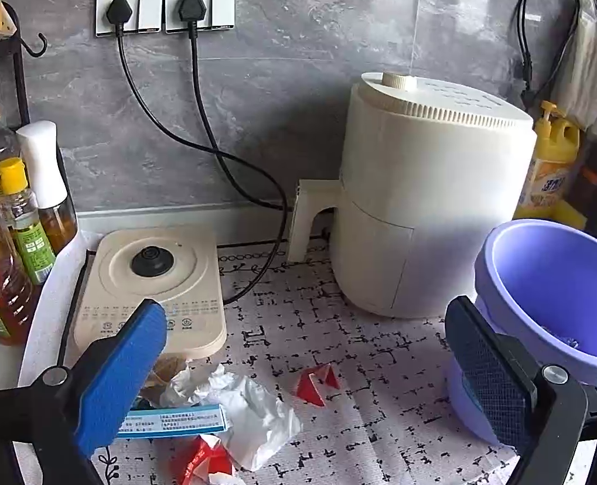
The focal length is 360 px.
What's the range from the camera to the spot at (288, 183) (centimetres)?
about 53 centimetres
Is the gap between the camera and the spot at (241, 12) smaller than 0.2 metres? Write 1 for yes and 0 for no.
0
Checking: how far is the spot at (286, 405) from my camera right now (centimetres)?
about 31 centimetres
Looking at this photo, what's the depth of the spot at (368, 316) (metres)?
about 0.43 metres
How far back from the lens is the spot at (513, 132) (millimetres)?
about 287 millimetres
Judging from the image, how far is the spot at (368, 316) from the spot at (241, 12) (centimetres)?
about 41 centimetres
